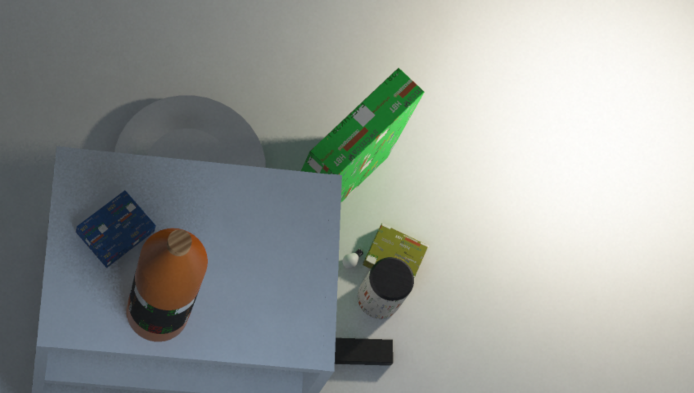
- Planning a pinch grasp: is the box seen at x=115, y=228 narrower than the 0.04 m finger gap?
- No.
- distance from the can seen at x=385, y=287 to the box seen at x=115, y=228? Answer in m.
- 0.54 m.
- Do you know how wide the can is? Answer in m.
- 0.07 m.
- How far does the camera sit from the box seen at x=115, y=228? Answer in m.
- 2.58 m.
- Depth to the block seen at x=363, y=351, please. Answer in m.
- 3.00 m.
